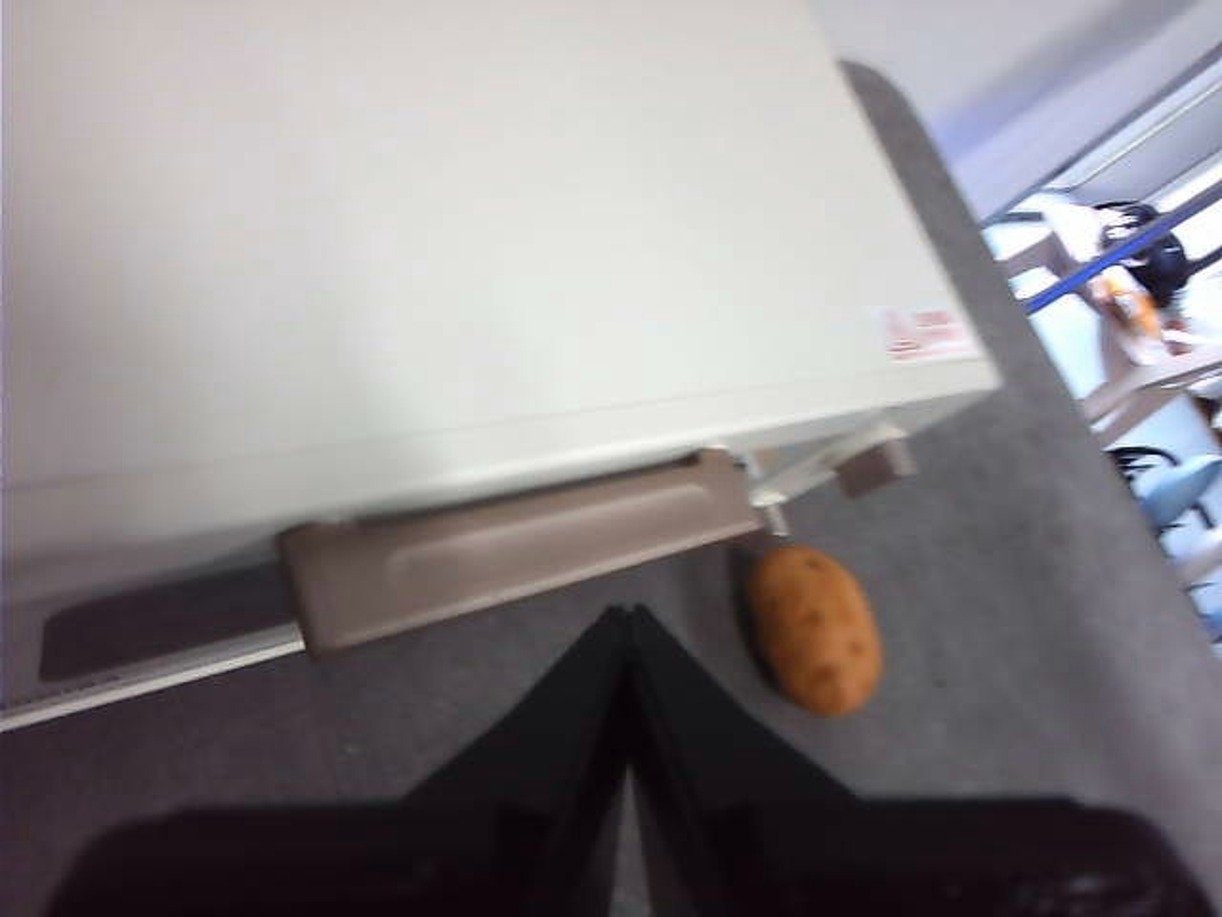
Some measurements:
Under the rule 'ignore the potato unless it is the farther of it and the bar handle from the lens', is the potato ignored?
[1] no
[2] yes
1
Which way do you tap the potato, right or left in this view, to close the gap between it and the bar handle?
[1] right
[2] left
2
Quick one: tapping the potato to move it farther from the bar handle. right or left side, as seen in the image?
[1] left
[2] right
1
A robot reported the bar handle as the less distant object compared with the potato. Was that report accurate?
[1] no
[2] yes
2
